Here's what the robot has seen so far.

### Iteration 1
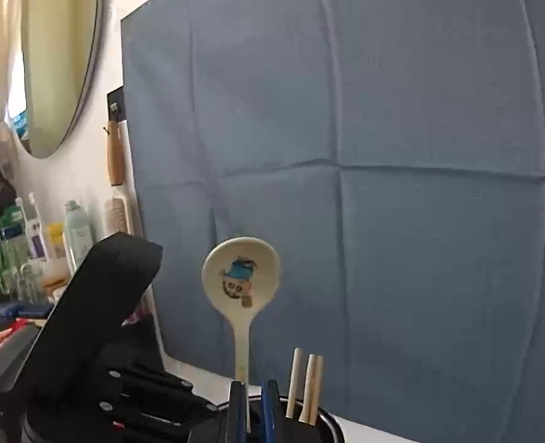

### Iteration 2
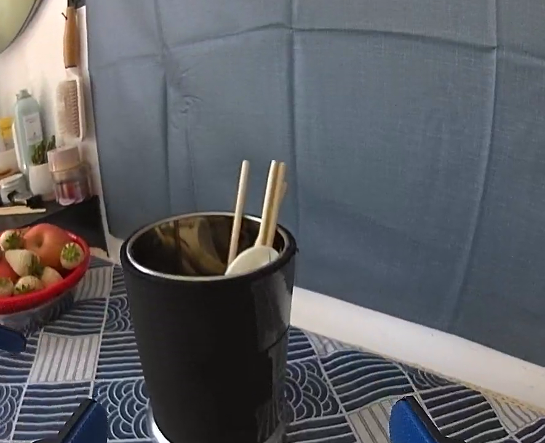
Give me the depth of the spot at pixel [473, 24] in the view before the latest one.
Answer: I'd estimate 271 mm.
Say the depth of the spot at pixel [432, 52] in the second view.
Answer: Maybe 308 mm.
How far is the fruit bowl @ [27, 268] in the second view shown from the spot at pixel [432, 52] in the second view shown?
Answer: Just about 466 mm.
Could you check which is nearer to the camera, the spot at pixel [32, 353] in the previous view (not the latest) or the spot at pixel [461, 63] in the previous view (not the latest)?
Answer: The closer one is the spot at pixel [32, 353] in the previous view (not the latest).
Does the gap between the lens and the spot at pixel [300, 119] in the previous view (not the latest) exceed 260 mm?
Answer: Yes
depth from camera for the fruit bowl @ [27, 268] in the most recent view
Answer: I'd say 351 mm.
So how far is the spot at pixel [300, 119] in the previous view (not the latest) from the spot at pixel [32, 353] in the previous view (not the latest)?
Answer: Best guess: 343 mm.
